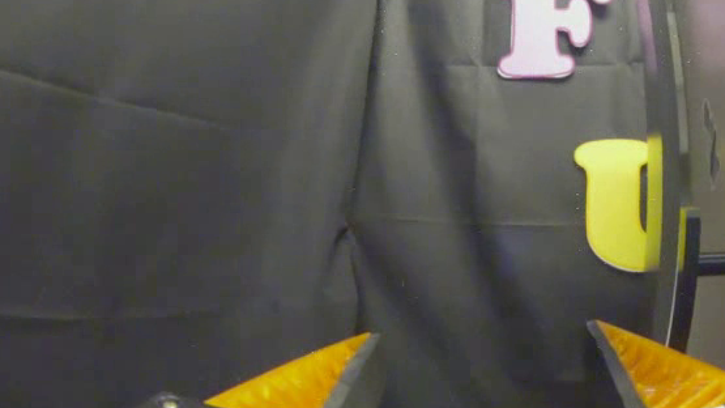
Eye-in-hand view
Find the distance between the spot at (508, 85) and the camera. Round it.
87 centimeters.

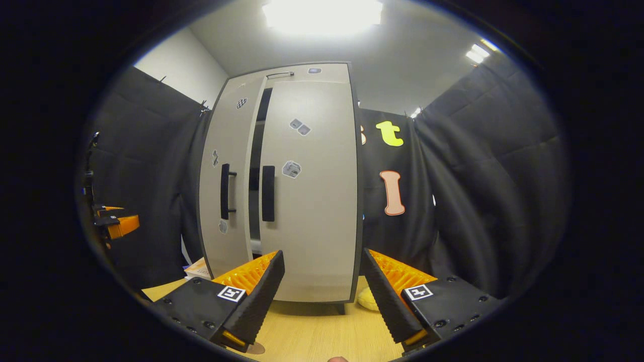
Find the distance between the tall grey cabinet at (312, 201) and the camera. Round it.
38 centimeters.

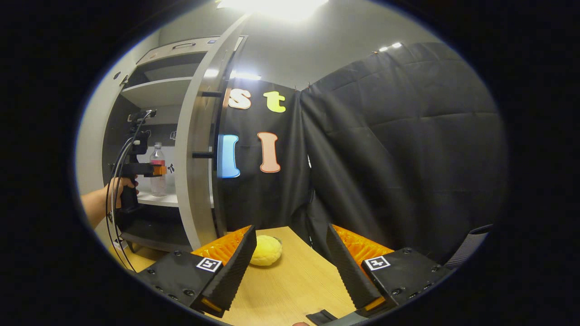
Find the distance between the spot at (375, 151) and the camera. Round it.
66 centimeters.

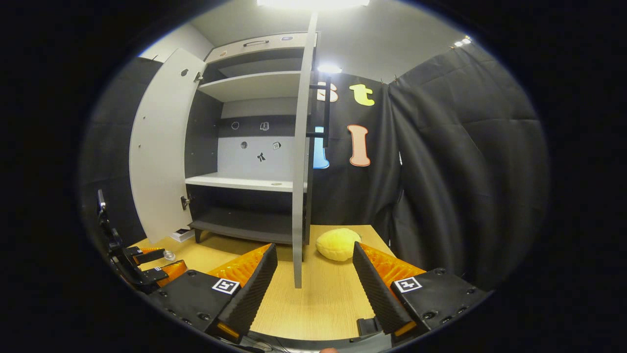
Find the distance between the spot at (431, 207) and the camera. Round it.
66 centimeters.

